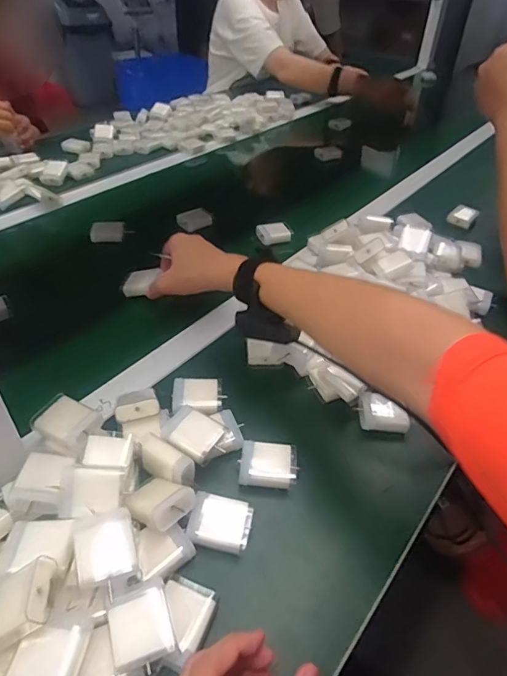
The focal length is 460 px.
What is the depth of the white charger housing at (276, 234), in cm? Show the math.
Edges: (256, 236), (291, 232)
Physical size ≈ 5.7 cm
Apparent size = sqrt((291 - 256)^2 + (236 - 232)^2) = 35 px
Distance = focal length * physical size / apparent size = 460 * 5.7 / 35 = 74.9 cm
